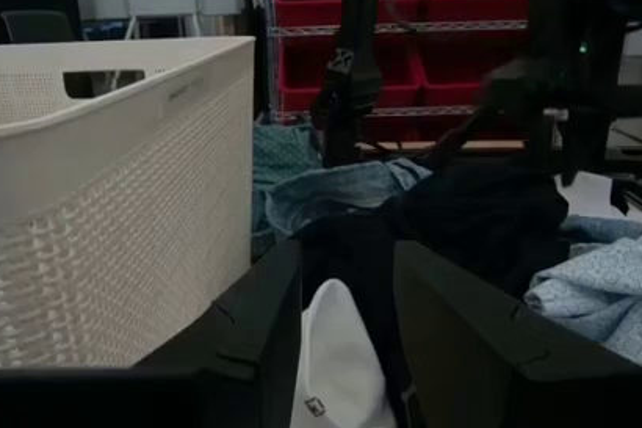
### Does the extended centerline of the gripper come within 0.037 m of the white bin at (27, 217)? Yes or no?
No

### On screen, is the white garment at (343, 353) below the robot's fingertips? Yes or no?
Yes

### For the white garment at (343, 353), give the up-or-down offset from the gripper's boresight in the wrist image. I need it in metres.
Down 0.122 m

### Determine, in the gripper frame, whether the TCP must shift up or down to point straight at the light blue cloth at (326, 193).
Down

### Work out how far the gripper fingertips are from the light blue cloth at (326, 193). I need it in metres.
0.368 m

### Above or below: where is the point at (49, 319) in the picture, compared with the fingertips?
Below

